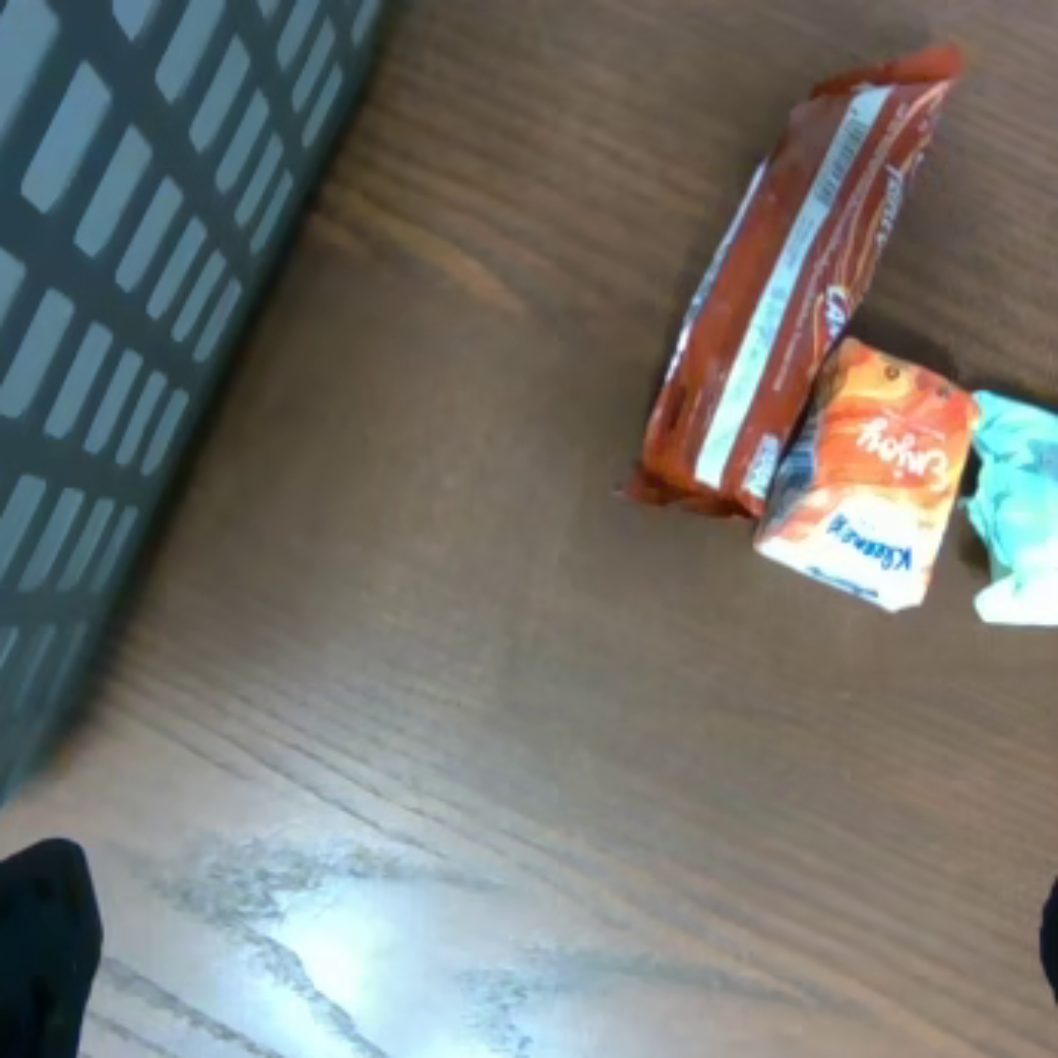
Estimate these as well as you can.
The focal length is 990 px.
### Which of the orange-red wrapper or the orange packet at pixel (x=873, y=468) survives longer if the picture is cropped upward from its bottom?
The orange-red wrapper.

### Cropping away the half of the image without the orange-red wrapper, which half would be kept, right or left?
Right.

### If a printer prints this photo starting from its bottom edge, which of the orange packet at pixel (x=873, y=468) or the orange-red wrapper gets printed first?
The orange packet.

